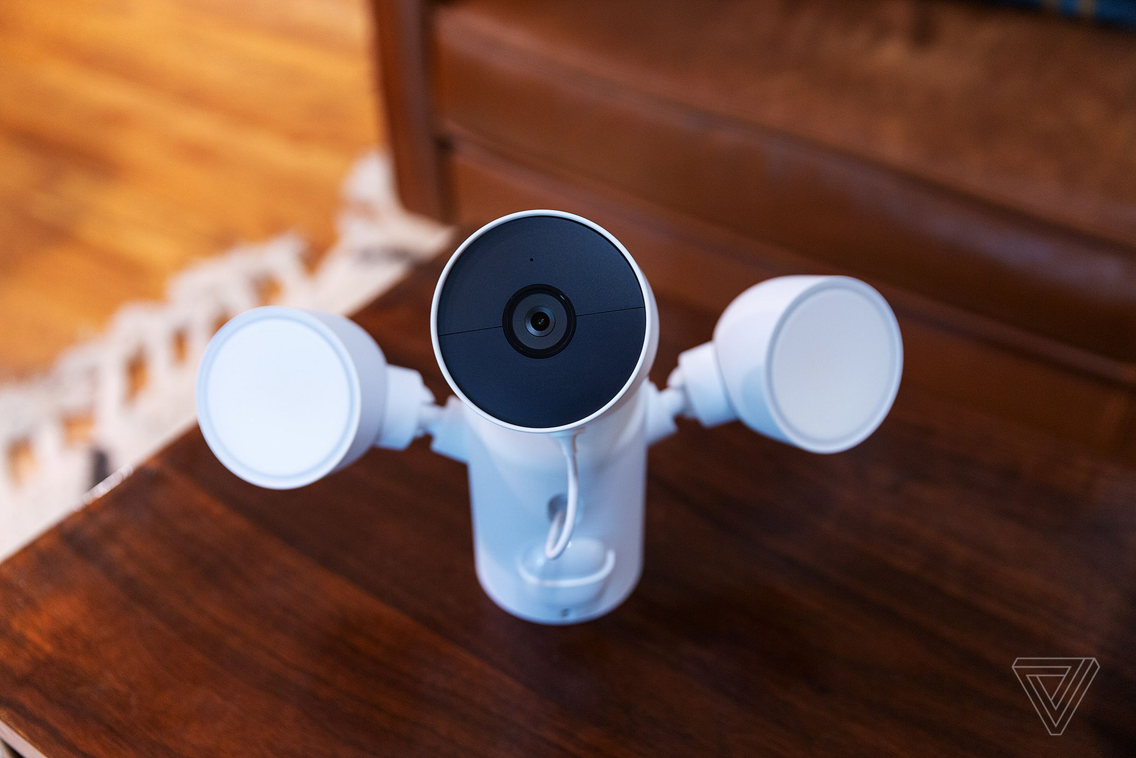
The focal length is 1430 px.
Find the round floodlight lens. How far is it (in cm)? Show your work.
Pixel: (288, 394)
Opposite edges: (201, 428), (383, 360)
Apparent size = √((383 − 201)² + (428 − 360)²) = 194 px
Physical size ≈ 8.0 cm
Depth = focal length × physical size ÷ apparent size = 1430 × 8.0 ÷ 194 = 59.0 cm
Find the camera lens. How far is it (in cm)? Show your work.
Pixel: (538, 320)
Opposite edges: (537, 357), (541, 284)
Apparent size = √((541 − 537)² + (357 − 284)²) = 73 px
Physical size ≈ 2.8 cm
Depth = focal length × physical size ÷ apparent size = 1430 × 2.8 ÷ 73 = 54.8 cm
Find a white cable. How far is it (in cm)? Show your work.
Pixel: (572, 506)
Opposite edges: (557, 557), (575, 429)
Apparent size = √((575 − 557)² + (557 − 429)²) = 129 px
Physical size ≈ 5.2 cm
Depth = focal length × physical size ÷ apparent size = 1430 × 5.2 ÷ 129 = 57.6 cm
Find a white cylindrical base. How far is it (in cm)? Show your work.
Pixel: (532, 506)
Opposite edges: (532, 619), (636, 390)
Apparent size = √((636 − 532)² + (619 − 390)²) = 252 px
Physical size ≈ 10.9 cm
Depth = focal length × physical size ÷ apparent size = 1430 × 10.9 ÷ 252 = 61.9 cm
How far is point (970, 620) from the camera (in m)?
0.674
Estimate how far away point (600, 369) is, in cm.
53.9
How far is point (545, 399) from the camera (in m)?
0.540
